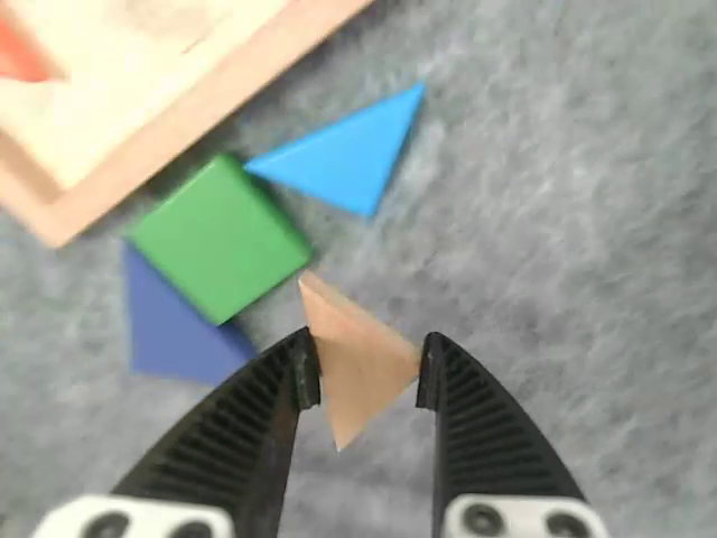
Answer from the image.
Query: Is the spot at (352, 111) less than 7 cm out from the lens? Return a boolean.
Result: False
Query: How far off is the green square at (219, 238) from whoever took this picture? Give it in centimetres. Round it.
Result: Approx. 14 cm
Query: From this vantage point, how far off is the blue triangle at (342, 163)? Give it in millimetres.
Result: Approx. 131 mm
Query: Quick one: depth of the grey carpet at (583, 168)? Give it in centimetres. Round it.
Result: Approx. 14 cm
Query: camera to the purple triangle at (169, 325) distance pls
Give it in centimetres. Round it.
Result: Approx. 16 cm
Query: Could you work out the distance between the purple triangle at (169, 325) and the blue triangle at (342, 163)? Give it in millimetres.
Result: Approx. 74 mm
